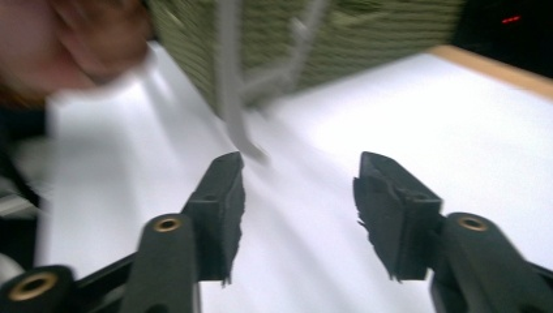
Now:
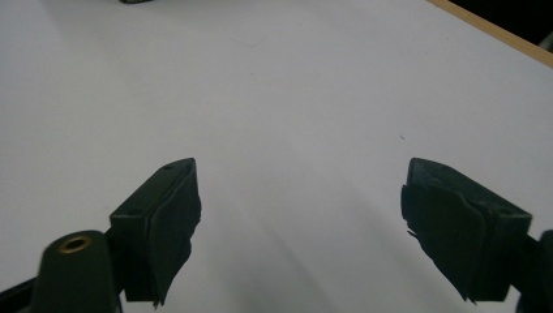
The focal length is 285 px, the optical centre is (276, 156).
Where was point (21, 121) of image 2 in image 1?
hidden
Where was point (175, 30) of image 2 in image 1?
[262, 141]
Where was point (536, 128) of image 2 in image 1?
out of view
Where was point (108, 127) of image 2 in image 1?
hidden
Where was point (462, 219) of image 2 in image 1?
on the gripper
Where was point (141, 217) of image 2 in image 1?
on the gripper
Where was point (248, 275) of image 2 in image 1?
out of view
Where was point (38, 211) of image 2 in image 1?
out of view
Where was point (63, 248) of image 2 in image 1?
on the gripper
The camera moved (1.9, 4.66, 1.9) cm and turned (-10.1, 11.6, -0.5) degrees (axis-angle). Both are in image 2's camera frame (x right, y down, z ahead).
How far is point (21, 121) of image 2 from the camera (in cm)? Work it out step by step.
In image 1: hidden, so can't triangulate
Depth: about 16.7 cm
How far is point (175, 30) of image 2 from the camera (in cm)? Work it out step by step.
In image 1: (262, 141)
Lens distortion: small
With the camera's turn undone = (262, 141) rotated by (10.1, -11.6, 0.5) degrees = (202, 88)
Disparity in y = 88 - 30 = 58 px
Pixels from centre = 88 - 156 = -68 px
Depth = (focal length * move down - pixels from centre * move ahead) / disparity = (285 * 4.66 - (-68) * 1.9) / 58 = (1328.1 - (-129.2)) / 58 = 1457.3 / 58 = 25.1 cm
